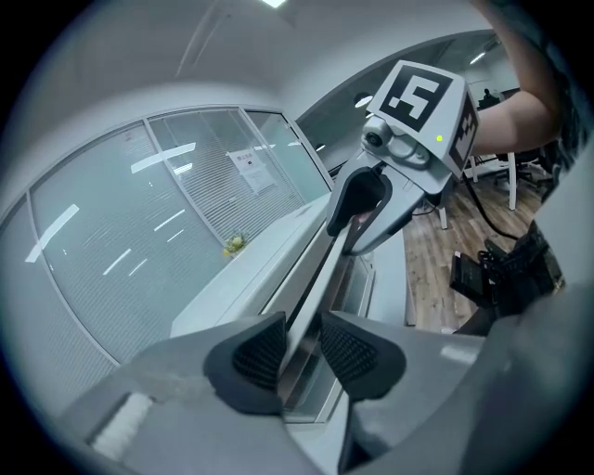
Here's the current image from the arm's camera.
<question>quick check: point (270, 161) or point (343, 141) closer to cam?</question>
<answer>point (270, 161)</answer>
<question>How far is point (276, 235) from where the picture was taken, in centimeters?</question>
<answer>27.7 cm</answer>
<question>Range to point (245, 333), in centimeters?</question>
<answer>6.5 cm</answer>
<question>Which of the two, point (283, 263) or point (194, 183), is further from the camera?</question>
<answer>point (194, 183)</answer>
